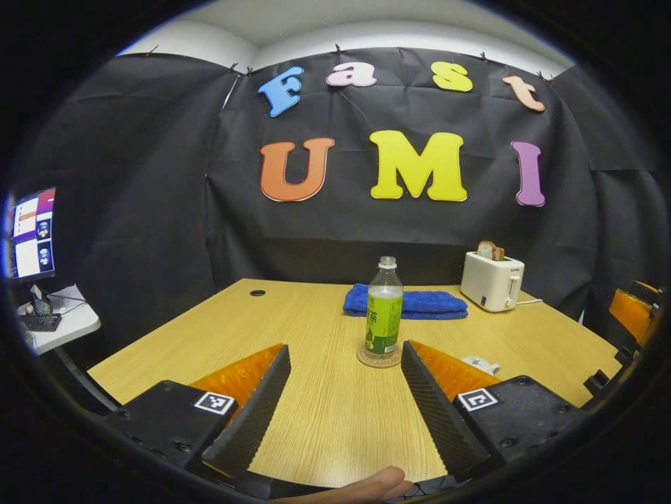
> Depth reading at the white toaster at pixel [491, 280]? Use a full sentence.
The estimated depth of the white toaster at pixel [491, 280] from the camera is 49.1cm.
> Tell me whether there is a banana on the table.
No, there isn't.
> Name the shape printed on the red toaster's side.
The toaster isn't red; it is white.
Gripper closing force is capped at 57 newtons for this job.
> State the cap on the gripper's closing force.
The gripper's closing force is capped at 57 newtons.
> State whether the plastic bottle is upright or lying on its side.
Upright.
